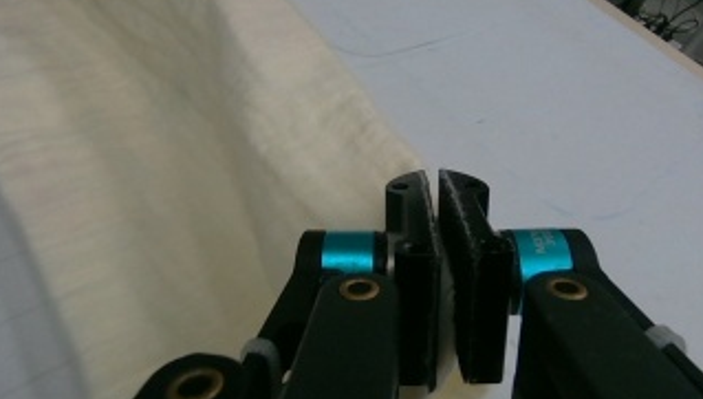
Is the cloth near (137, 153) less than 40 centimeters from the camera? yep
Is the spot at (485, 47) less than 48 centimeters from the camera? yep
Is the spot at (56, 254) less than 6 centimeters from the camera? nope
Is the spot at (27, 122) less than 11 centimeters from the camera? nope
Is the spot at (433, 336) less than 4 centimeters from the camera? nope
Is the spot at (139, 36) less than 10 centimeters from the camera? nope
